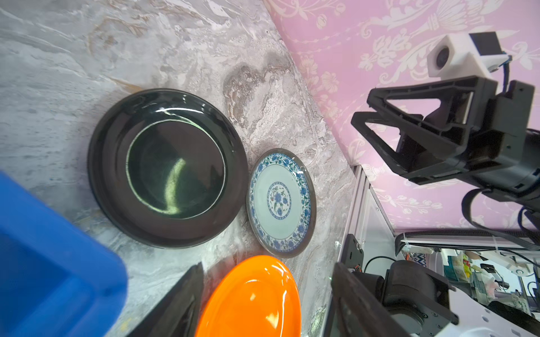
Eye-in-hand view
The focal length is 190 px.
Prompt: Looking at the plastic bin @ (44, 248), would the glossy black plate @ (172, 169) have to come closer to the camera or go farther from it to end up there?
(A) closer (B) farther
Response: A

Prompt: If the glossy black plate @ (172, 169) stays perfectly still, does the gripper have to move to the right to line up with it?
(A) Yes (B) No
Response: B

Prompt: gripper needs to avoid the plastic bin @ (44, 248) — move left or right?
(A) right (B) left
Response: A

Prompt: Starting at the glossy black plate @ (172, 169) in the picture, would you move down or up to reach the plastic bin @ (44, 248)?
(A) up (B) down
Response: B

